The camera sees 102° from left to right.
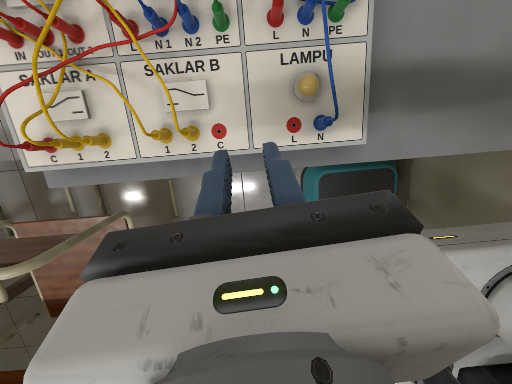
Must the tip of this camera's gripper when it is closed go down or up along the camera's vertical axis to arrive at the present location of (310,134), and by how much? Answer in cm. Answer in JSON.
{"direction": "up", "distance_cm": 5.5}

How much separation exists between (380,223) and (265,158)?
0.290 feet

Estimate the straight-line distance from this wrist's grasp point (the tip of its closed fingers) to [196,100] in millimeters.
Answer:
164

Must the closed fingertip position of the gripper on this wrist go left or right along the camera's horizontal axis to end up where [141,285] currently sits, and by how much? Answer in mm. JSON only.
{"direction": "left", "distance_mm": 26}

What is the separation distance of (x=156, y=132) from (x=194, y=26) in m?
0.139

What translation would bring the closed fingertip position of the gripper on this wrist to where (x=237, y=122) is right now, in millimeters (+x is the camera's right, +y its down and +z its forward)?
(-19, -70, 127)

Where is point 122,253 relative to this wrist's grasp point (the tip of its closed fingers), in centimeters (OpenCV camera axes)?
(-3.9, 4.8, -9.1)

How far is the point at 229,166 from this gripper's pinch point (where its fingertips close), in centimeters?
1.9

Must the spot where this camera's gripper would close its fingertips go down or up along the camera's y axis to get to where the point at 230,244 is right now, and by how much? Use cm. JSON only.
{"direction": "down", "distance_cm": 4.4}

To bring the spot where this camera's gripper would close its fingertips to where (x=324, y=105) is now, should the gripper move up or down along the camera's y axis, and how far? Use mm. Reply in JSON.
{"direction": "up", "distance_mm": 93}

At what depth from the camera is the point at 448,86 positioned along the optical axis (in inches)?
13.13

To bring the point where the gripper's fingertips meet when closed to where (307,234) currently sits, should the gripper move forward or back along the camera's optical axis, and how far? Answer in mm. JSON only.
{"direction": "back", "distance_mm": 95}

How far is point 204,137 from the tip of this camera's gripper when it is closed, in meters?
0.155

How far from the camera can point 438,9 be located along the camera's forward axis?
12.06 inches

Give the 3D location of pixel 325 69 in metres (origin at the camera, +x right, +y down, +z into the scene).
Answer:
(0.092, -0.163, 0.274)

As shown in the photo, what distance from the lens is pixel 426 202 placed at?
102.0 cm

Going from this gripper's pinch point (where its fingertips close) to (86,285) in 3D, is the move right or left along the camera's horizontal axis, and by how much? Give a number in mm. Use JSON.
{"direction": "left", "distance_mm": 44}

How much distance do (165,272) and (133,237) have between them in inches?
0.94

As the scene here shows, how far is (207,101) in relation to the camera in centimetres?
27.5

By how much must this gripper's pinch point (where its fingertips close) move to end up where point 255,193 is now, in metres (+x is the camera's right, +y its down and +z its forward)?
(0.004, 0.036, 1.038)
